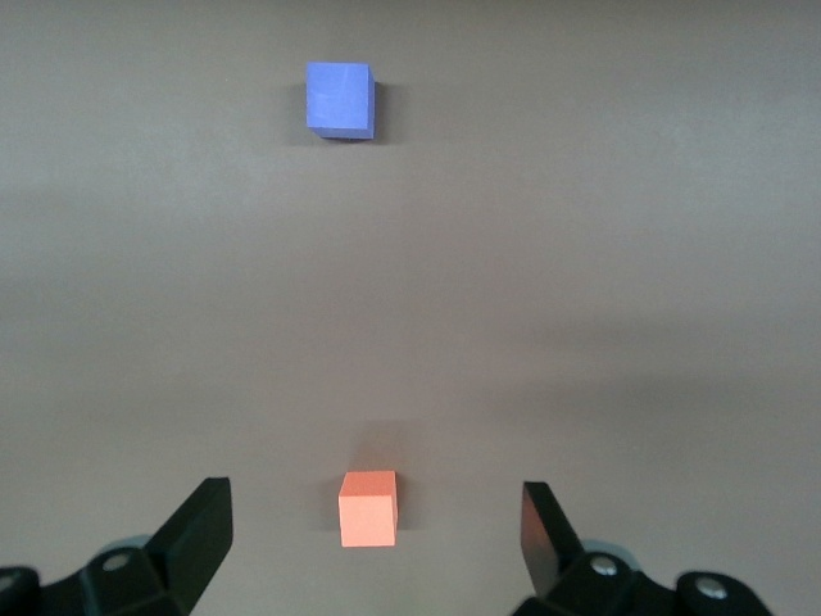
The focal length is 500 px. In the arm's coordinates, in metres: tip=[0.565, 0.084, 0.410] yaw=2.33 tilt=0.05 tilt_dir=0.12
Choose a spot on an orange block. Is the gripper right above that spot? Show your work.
Orange block: pixel (368, 507)
Where the gripper would land: (410, 307)
Gap right in the image ≈ -0.048 m
Gap up in the image ≈ -0.216 m
Image right, in the arm's axes = (cos(yaw), sin(yaw)) = (cos(2.33), sin(2.33)) = (-0.688, 0.725)
Image up, in the arm's axes = (-sin(yaw), cos(yaw)) = (-0.725, -0.688)
Move = gap right * image right + gap up * image up = -0.048 * (-0.688, 0.725) + (-0.216) * (-0.725, -0.688) = (0.190, 0.114) m
Goal = tip + move = (0.565, 0.084) + (0.190, 0.114) = (0.755, 0.198) m
Length of the move = sqrt(0.190^2 + 0.114^2) = 0.222 m
Lined up (within 0.02 m)? 0.222 >= 0.02, so no
